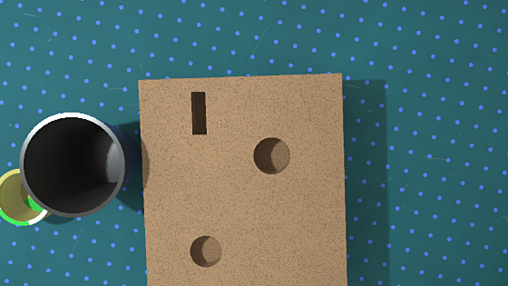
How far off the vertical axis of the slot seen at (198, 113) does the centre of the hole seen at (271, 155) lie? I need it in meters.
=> 0.06 metres.
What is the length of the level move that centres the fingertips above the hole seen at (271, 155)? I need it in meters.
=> 0.05 metres.
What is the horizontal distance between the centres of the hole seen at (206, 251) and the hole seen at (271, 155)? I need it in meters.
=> 0.09 metres.
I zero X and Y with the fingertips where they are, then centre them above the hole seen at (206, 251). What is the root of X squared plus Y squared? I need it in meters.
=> 0.06 metres.
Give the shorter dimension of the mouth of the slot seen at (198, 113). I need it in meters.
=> 0.01 metres.
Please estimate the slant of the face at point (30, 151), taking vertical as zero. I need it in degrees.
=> 9 deg.
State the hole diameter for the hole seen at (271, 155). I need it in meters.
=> 0.03 metres.
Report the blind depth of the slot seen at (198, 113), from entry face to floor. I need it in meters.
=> 0.02 metres.
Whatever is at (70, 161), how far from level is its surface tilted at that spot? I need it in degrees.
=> 82 deg.
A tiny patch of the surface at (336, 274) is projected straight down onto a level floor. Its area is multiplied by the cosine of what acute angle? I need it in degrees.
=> 0 deg.
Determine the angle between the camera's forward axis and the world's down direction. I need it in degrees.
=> 3 deg.
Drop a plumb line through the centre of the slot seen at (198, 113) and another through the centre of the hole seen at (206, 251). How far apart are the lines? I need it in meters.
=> 0.11 metres.
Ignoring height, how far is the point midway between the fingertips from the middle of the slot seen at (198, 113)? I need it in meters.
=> 0.10 metres.
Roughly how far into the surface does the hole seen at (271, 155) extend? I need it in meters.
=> 0.02 metres.
